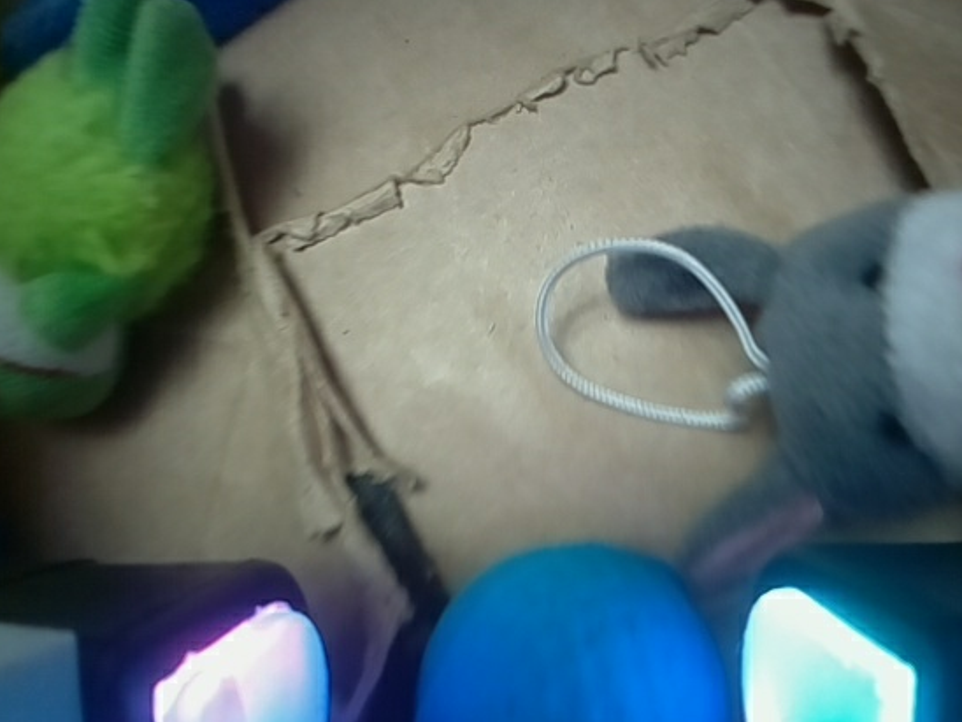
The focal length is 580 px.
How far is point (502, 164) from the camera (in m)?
0.10
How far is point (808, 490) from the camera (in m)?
0.07
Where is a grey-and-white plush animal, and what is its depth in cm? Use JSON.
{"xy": [936, 362], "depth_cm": 5.5}
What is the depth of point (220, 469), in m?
0.10
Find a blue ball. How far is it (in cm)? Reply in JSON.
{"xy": [571, 678], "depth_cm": 6.3}
